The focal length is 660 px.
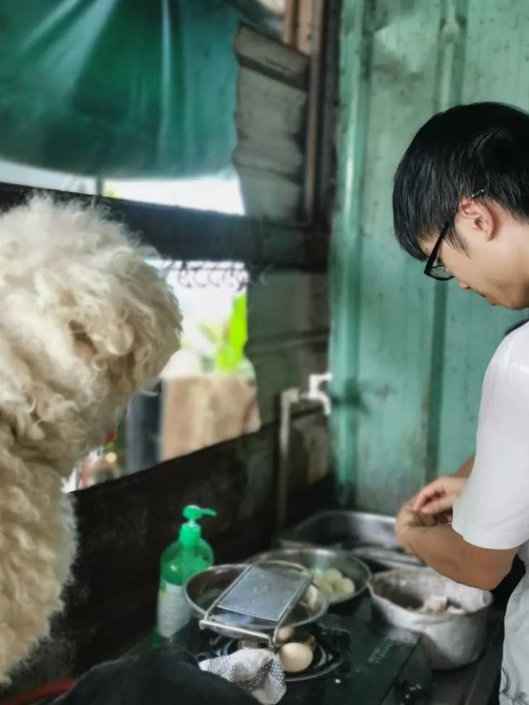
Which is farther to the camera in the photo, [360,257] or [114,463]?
[360,257]

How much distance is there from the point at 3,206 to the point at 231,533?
1179 mm

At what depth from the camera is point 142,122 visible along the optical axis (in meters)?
1.69

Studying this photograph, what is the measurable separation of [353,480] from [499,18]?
4.94 feet

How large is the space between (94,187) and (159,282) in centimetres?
68

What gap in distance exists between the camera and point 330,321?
2.38m

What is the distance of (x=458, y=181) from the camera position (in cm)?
100

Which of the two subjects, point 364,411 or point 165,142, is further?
point 364,411

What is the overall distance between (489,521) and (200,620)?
26.3 inches

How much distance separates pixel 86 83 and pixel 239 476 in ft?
3.71

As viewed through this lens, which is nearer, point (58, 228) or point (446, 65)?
point (58, 228)

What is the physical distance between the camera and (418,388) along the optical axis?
2.22 metres

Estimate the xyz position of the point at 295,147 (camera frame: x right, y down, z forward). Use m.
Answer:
(0.10, -0.68, 2.31)

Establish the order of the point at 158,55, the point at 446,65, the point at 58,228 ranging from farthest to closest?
the point at 446,65, the point at 158,55, the point at 58,228

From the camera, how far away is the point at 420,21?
7.11 feet

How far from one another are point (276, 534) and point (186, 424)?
672mm

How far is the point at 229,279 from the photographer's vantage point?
6.51 ft

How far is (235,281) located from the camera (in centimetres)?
201

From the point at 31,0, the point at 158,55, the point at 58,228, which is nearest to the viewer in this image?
the point at 58,228

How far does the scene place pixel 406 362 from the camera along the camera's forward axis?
7.33 feet

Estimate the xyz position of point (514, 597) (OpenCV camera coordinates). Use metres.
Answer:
(0.40, 0.39, 1.06)

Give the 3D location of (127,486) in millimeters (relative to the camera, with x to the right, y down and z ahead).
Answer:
(-324, 317, 1542)

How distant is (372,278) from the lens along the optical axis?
89.6 inches
